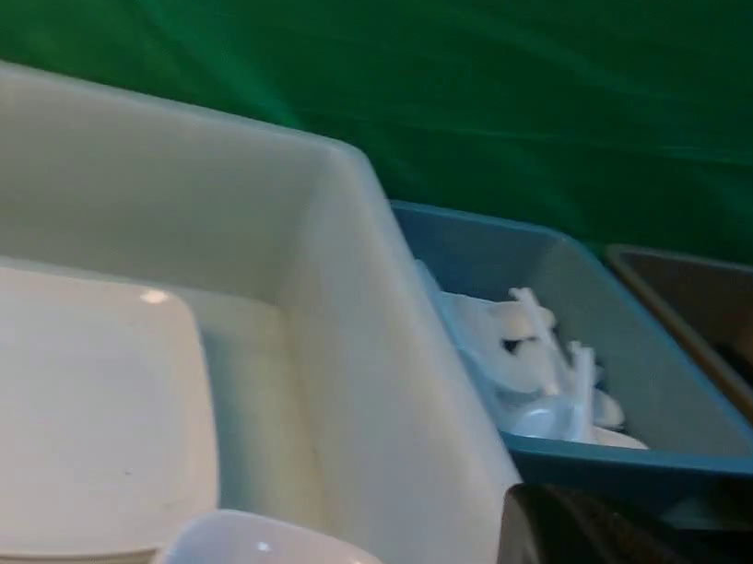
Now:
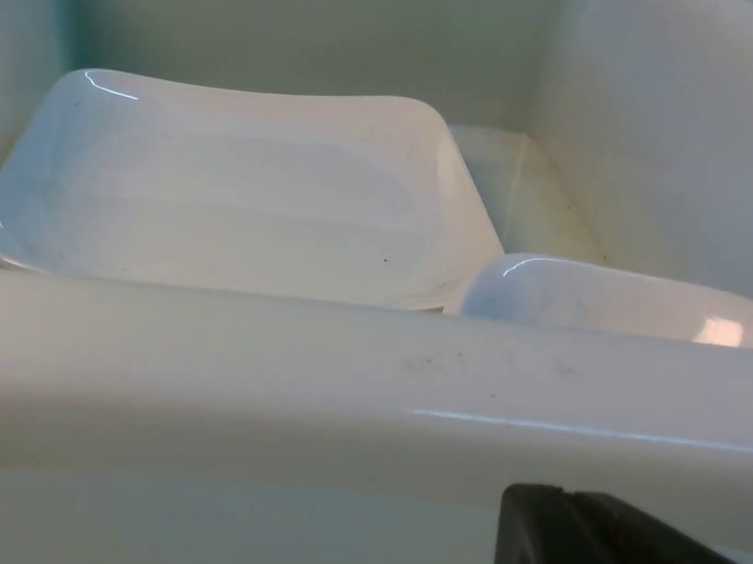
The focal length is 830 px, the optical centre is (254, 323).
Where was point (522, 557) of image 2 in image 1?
on the gripper
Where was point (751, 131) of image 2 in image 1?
[398, 407]
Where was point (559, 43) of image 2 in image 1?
[301, 246]
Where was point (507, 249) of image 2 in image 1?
[238, 441]
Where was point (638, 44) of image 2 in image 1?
[345, 287]
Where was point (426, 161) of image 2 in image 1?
[176, 363]
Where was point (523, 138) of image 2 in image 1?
[273, 313]
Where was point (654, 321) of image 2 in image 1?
out of view
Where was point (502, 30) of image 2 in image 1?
[257, 227]
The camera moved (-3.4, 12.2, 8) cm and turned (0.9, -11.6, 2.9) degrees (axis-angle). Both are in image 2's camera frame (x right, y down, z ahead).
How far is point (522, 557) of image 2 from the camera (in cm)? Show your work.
Match in image 1: it moves with the camera, so can't triangulate
Depth by eye ≈ 9.8 cm
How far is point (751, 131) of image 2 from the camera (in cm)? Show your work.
Match in image 1: (398, 407)
Lens distortion: small
Without the rotation = (398, 407) rotated by (-0.9, 11.6, -2.9) degrees = (585, 413)
Disparity in y = 413 - 131 = 282 px
Pixels from centre = 413 - 323 = 90 px
Depth = (focal length · move down - pixels from centre · move ahead) / disparity = (830 · 12.2 - 90 · 8) / 282 = (10126 - 720) / 282 = 9406 / 282 = 33.4 cm
